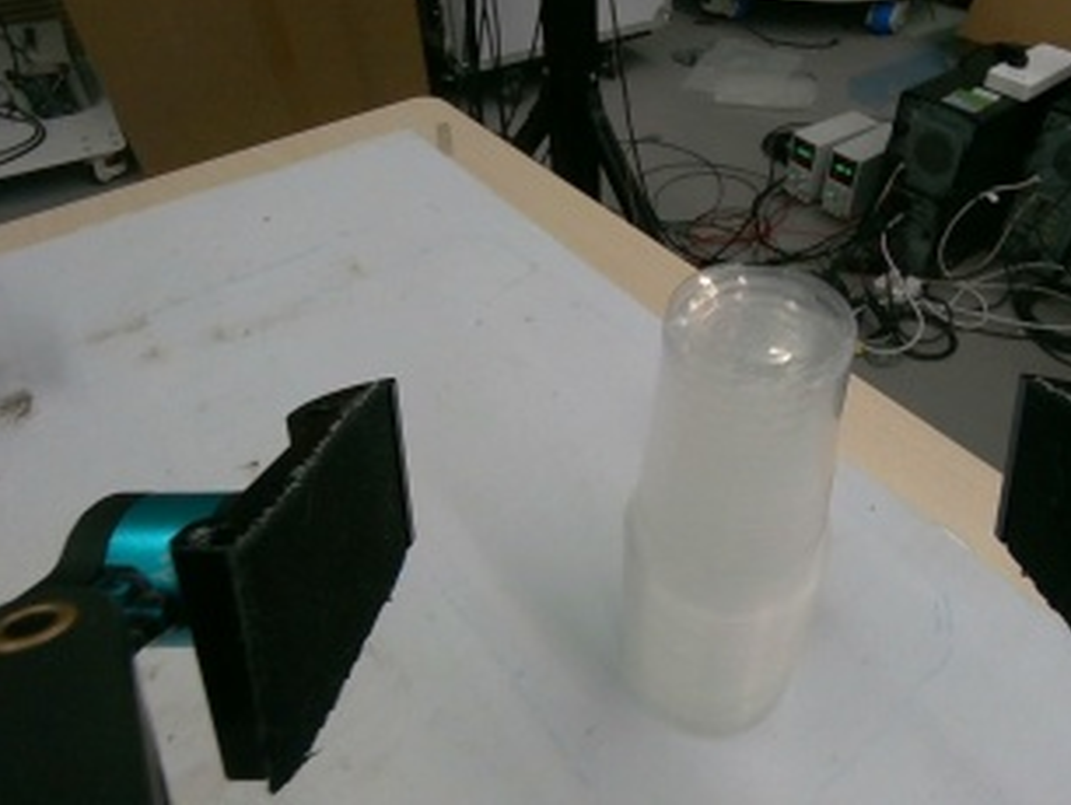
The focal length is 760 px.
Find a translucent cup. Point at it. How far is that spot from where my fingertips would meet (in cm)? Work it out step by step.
Where the fingertips would meet: at (682, 428), depth ≈ 11.2 cm
Translucent cup: at (729, 505), depth ≈ 20.6 cm
Forward = object depth − fingertip depth = 20.6 − 11.2 = 9.4 cm
Right of the fingertips ≈ 2.0 cm
Down from the fingertips ≈ 2.6 cm
Total distance = √(forward² + right² + down²) = √(9.4² + 2.0² + 2.6²) = 10.0 cm
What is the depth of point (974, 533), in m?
0.385
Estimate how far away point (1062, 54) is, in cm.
145.3
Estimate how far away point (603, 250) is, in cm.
57.5
